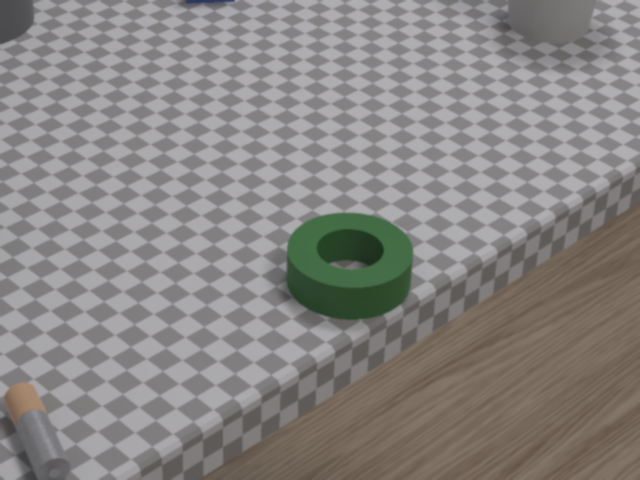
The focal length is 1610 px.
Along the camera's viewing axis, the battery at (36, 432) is 25.9 inches out.
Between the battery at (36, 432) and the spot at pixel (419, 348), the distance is 55.2 inches.
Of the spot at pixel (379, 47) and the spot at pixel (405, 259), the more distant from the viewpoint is the spot at pixel (379, 47).
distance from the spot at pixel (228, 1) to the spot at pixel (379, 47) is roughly 4.2 inches
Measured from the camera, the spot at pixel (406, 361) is 79.4 inches away.
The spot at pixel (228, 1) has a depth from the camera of 39.1 inches.
